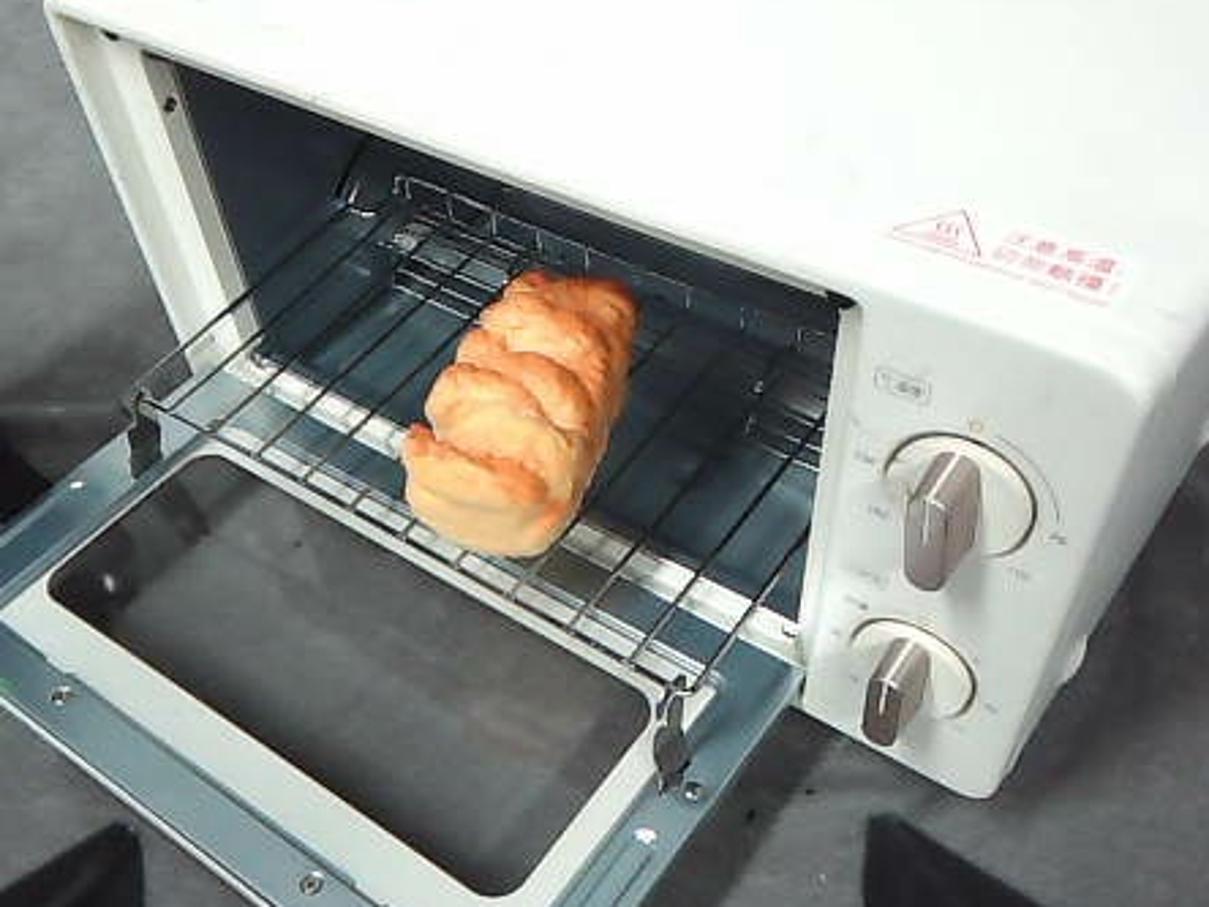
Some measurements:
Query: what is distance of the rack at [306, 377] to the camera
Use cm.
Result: 52 centimetres.
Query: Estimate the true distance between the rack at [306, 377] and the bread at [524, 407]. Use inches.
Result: 7 inches.
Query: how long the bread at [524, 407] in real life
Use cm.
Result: 10 centimetres.
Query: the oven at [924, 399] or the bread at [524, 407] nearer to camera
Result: The oven.
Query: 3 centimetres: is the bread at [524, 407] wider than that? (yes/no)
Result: Yes.
